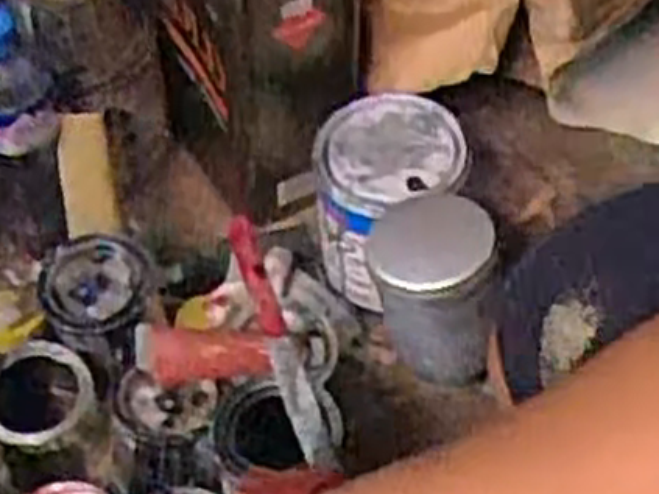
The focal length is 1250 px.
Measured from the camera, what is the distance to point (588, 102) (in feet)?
3.459

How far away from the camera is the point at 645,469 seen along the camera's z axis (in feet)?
1.081

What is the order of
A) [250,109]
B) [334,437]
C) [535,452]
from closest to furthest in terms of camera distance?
[535,452] → [334,437] → [250,109]

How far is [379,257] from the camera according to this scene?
764 millimetres

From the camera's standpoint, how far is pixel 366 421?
88.4cm

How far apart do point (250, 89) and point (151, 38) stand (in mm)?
81

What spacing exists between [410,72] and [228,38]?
0.514 feet

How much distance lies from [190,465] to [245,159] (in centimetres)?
25.3

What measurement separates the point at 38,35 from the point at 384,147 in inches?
9.68

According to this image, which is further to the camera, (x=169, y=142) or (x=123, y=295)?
(x=169, y=142)

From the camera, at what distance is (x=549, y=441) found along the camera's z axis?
13.25 inches

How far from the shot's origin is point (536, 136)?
983 mm

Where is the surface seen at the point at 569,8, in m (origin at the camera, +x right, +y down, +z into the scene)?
(0.158, -0.157, 0.818)

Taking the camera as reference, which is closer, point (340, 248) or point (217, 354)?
point (217, 354)

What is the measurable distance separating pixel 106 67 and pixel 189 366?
22.8cm

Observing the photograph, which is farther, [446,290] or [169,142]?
[169,142]

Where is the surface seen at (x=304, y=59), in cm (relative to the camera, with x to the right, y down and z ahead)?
(-1.7, -12.5, 82.9)

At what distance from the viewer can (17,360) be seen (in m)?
0.810

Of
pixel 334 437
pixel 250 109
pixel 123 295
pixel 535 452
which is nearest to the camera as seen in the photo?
pixel 535 452

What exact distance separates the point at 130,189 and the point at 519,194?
0.296 m

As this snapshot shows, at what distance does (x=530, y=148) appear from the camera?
0.978 meters

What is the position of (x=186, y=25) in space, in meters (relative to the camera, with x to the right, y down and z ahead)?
(-0.104, -0.161, 0.899)

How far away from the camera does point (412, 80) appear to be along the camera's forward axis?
914mm
